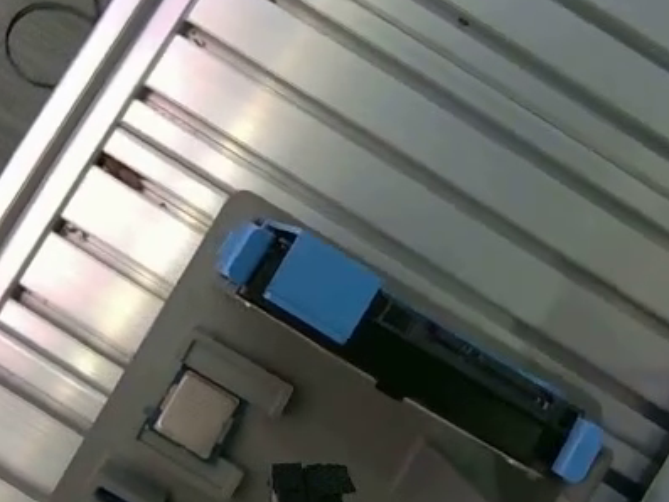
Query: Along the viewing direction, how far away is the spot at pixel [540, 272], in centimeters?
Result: 35.6 cm
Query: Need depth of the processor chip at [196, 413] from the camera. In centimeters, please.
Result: 31.6 cm
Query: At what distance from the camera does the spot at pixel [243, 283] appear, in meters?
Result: 0.179 m
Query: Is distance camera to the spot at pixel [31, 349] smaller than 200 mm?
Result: No
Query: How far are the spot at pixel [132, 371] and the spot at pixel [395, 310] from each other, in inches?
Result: 7.2 in
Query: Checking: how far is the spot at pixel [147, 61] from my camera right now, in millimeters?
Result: 333 mm
